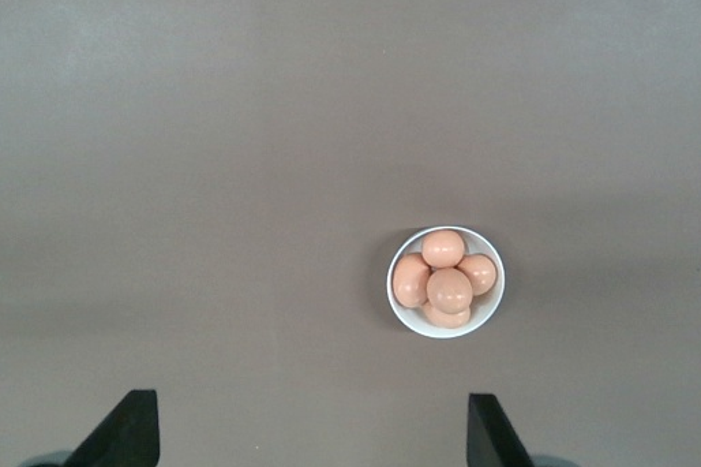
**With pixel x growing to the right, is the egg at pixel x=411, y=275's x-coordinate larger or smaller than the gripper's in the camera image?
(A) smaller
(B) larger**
B

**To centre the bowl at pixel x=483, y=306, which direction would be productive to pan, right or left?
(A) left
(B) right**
B

